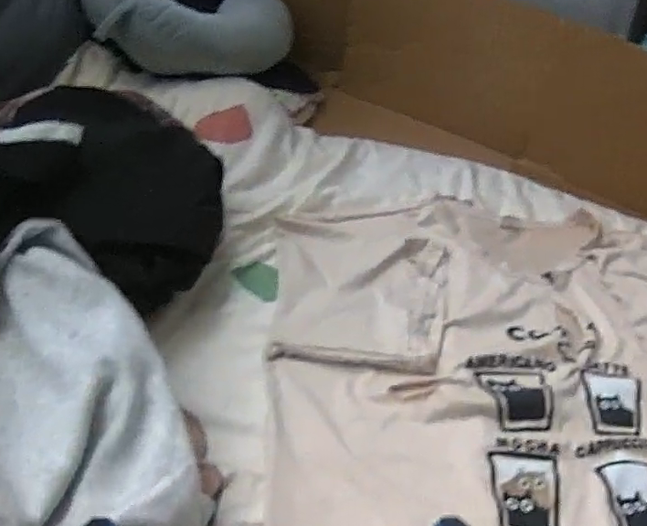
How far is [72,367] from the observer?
440mm

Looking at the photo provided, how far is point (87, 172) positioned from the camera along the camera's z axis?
0.557 m

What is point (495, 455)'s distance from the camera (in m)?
0.523

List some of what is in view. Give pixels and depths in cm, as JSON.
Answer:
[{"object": "pale bedsheet", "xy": [242, 348], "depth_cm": 59.3}, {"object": "cream cotton T-shirt", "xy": [537, 369], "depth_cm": 60.2}]

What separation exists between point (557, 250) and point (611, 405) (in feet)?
0.738

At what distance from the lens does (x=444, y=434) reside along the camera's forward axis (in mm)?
534

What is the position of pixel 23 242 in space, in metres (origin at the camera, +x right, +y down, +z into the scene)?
(-0.245, -0.022, 0.517)

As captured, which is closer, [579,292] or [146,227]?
[146,227]

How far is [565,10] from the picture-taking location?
848mm

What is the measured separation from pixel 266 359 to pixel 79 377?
0.629ft

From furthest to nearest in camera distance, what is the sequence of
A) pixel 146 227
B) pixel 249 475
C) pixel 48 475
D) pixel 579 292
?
pixel 579 292 > pixel 146 227 > pixel 249 475 > pixel 48 475

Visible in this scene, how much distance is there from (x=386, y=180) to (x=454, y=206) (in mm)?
90

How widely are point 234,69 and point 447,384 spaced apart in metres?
0.497

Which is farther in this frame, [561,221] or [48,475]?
[561,221]

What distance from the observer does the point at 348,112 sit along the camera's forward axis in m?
0.995

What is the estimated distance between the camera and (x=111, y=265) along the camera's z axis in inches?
21.40

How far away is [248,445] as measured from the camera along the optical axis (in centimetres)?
51.5

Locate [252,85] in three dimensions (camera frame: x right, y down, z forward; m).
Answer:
(-0.088, -0.230, 0.845)
